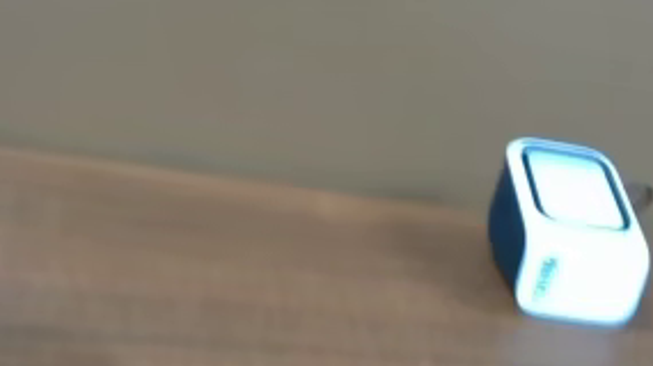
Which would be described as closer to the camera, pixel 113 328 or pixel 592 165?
pixel 113 328

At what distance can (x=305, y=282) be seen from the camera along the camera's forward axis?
1.641 ft

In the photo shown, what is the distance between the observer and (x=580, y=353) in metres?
0.487

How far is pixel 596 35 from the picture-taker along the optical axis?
24.72 inches

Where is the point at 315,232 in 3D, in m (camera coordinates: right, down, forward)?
(-0.009, 0.038, 0.571)

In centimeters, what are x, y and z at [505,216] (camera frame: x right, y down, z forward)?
(13.2, 2.5, 55.8)

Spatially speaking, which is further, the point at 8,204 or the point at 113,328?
the point at 8,204

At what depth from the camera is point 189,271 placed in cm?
48.3

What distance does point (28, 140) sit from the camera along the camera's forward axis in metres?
0.615

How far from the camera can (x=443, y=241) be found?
59.8cm

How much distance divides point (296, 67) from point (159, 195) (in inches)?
6.02

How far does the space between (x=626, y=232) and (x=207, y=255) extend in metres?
0.291

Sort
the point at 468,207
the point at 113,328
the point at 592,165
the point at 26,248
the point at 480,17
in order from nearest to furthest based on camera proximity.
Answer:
the point at 113,328, the point at 26,248, the point at 592,165, the point at 480,17, the point at 468,207

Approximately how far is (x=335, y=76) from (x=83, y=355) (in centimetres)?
32.7

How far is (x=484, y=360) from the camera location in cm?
45.6

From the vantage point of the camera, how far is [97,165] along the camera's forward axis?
0.602 meters

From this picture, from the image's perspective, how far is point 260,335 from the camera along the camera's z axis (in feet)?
1.425

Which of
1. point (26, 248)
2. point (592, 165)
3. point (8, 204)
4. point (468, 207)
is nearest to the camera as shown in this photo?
point (26, 248)

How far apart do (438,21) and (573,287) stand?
0.238 metres

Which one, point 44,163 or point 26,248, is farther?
point 44,163

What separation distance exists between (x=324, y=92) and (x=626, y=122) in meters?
0.266

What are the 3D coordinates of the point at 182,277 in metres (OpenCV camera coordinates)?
(-0.094, 0.062, 0.475)

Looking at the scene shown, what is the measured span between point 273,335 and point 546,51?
34.8cm
